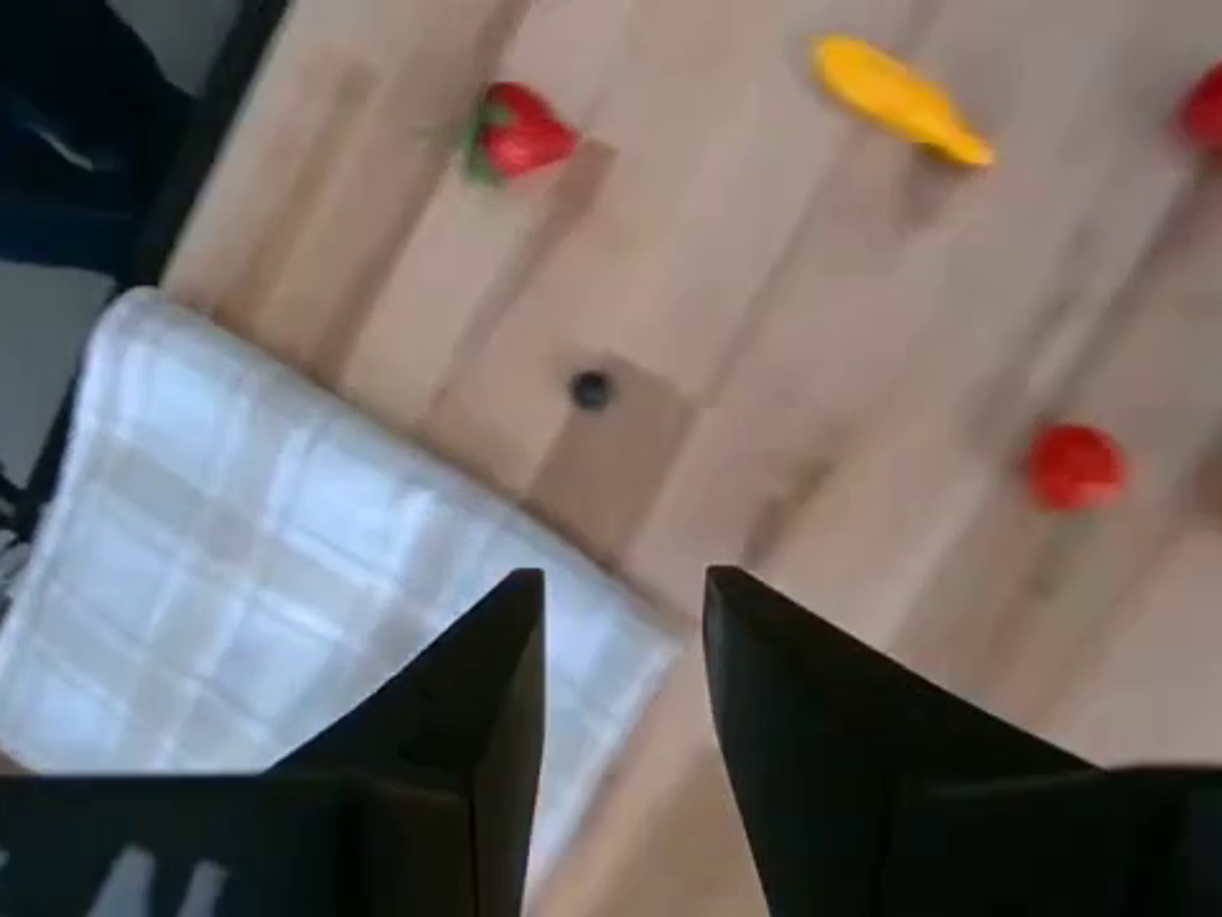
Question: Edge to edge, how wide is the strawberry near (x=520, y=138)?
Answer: 3.5 centimeters

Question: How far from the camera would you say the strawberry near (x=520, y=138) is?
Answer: 27.6 centimeters

